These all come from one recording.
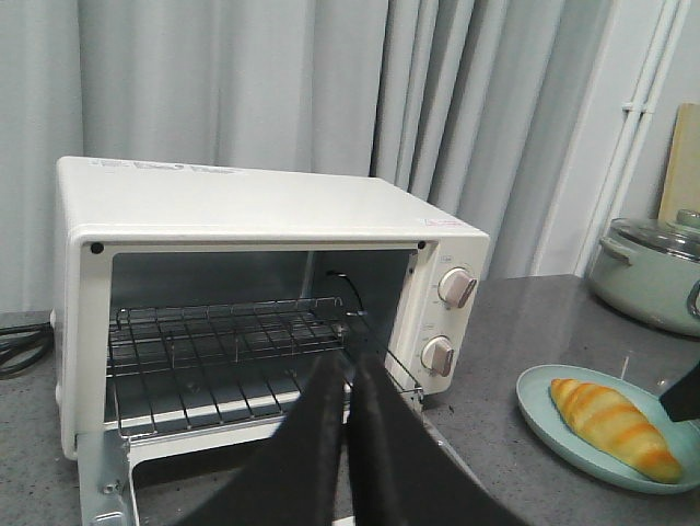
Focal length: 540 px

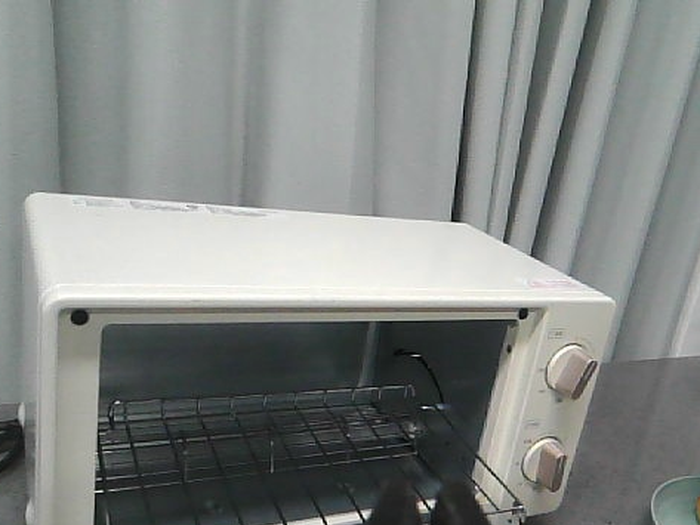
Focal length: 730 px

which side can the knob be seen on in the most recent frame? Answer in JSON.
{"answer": "right"}
